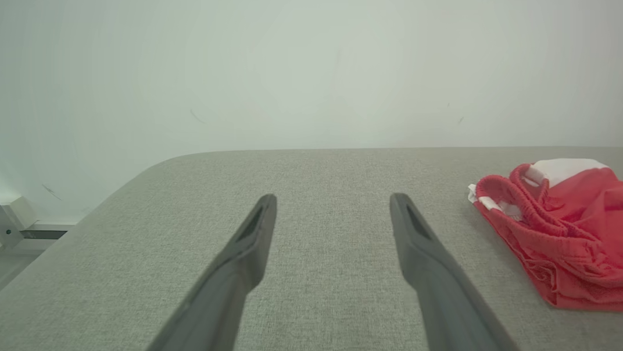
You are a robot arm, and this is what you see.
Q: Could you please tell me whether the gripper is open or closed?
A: The gripper is open.
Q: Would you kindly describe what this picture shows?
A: Two dark gripper fingers reach over a grey surface, with a crumpled red and white piece of fabric lying on the right side.
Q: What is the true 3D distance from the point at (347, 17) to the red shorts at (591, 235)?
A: around 0.535 m
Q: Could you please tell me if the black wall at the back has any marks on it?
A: The wall is pale, not black, with a few faint marks.
